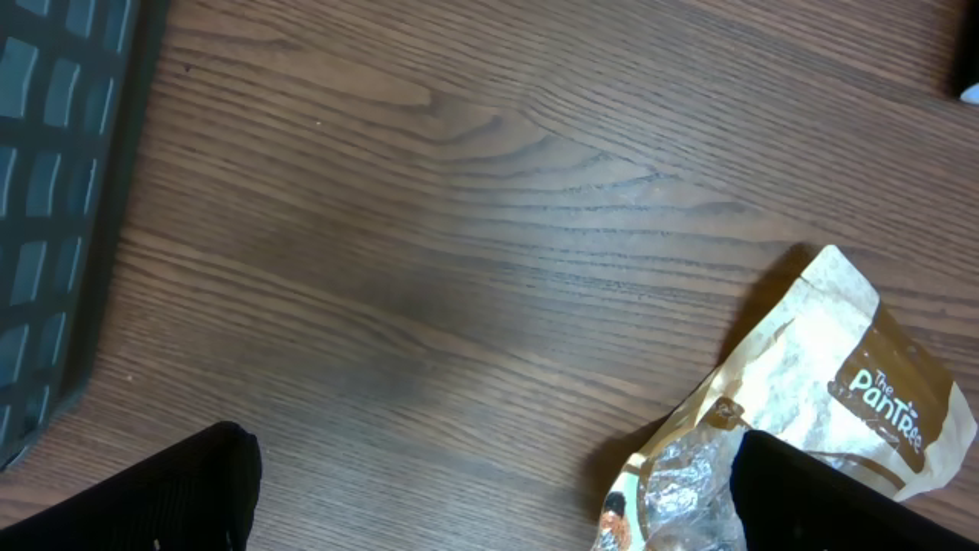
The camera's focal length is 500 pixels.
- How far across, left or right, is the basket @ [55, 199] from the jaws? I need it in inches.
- Left: 7.0 inches
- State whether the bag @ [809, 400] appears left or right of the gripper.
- Right
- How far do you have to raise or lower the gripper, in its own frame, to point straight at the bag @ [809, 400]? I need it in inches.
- Down: 4.1 inches
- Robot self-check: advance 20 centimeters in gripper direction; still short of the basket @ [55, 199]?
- Nope
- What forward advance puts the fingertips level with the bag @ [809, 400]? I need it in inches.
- 5.4 inches
